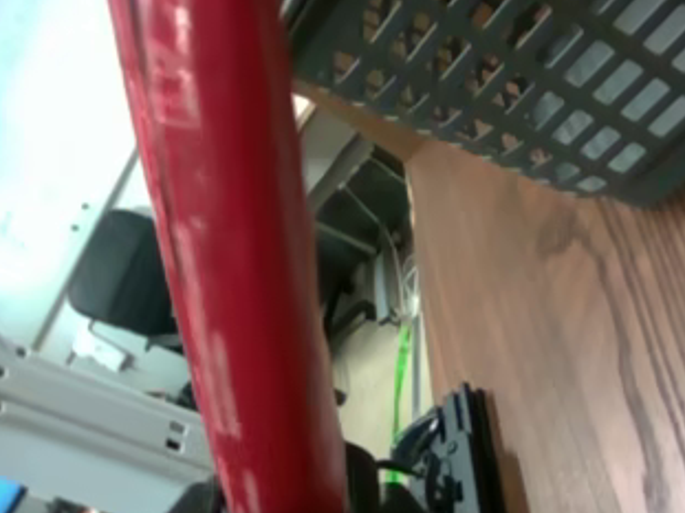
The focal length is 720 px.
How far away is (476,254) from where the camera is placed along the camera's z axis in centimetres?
64.8

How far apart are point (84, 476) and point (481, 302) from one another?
0.366 metres

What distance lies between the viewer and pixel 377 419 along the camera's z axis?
7.489ft

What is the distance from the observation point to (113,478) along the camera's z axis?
34.6 centimetres

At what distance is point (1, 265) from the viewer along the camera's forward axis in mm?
2937

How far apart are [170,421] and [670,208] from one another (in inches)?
13.14

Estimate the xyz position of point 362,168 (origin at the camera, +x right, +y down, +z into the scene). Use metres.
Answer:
(0.066, -0.313, 2.549)

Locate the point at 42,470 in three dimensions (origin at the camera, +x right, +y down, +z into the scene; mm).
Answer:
(-145, 103, 336)

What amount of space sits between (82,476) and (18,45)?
230.1cm

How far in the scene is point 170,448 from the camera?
14.10 inches

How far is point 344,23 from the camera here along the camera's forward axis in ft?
1.189

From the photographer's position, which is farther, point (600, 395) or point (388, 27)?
point (600, 395)

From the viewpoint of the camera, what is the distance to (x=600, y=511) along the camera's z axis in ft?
1.348

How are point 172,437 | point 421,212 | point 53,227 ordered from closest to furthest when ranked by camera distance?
point 172,437 → point 421,212 → point 53,227

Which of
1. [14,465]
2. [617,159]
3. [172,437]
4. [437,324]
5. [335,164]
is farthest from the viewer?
[335,164]

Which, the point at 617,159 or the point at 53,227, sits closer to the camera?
the point at 617,159

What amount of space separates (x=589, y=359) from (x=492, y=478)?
10.3 centimetres

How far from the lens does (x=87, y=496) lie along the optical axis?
346 mm

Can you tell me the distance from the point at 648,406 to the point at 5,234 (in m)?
2.884

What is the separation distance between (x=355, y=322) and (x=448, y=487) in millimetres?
2276

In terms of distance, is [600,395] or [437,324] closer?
[600,395]

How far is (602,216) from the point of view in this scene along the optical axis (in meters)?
0.519

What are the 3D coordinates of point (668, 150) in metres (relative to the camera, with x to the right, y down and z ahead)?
(0.195, -0.063, 0.439)
